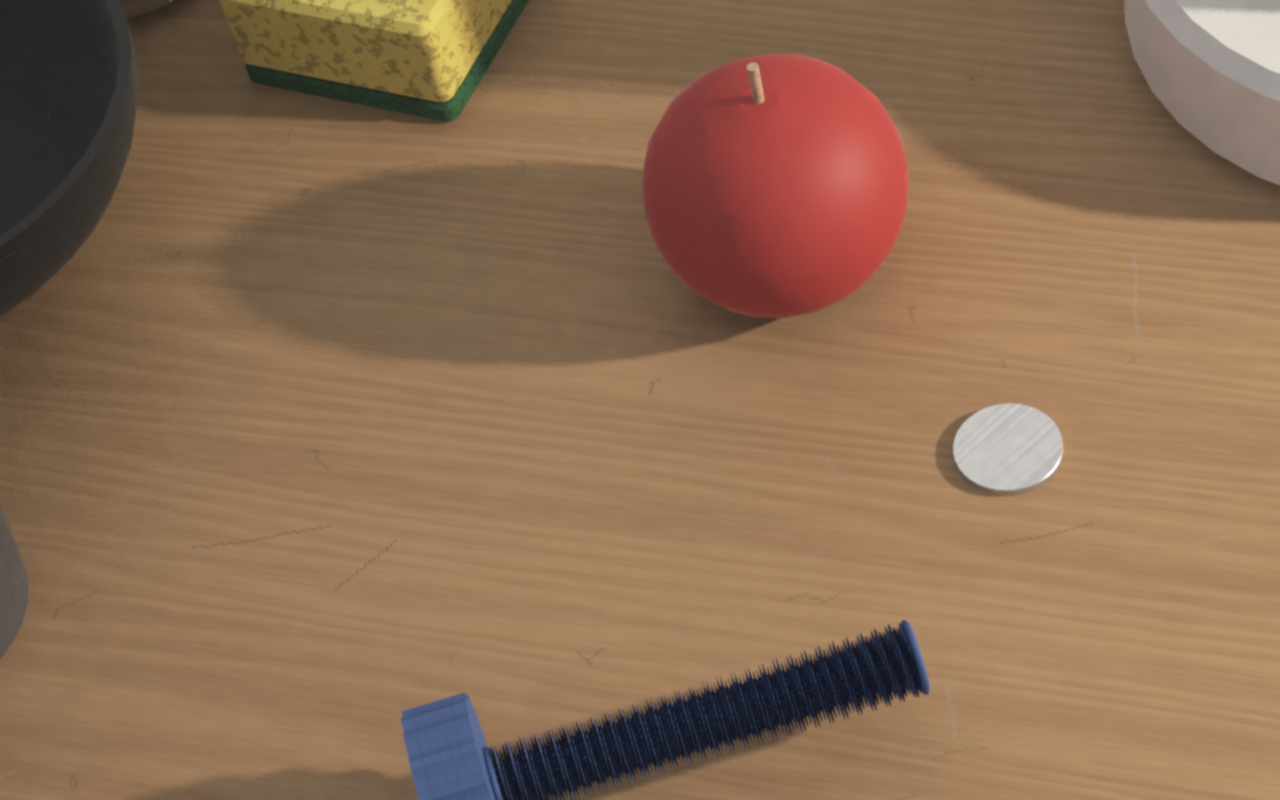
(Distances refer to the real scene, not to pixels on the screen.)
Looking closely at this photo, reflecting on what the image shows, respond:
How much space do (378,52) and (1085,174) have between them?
0.572 feet

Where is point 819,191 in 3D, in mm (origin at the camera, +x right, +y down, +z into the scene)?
(38, -45, 587)

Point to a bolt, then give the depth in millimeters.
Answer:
[661, 734], 535 millimeters

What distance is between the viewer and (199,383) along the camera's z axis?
0.645 meters

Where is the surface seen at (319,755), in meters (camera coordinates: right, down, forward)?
(-0.067, 0.074, 0.574)

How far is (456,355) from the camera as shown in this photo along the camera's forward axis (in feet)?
2.089

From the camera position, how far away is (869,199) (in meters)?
0.593

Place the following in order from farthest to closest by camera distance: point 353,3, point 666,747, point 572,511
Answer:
point 353,3 → point 572,511 → point 666,747

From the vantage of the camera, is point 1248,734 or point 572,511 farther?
point 572,511

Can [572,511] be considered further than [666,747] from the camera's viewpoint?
Yes

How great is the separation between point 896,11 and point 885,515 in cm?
15.4

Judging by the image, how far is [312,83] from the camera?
69.4cm

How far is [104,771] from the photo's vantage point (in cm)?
58.1

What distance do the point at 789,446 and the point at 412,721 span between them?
0.385ft

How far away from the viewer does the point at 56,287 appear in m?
0.672

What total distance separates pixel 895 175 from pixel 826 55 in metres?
0.086

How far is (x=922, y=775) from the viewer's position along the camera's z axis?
0.547 metres

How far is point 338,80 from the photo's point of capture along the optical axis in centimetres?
68.8
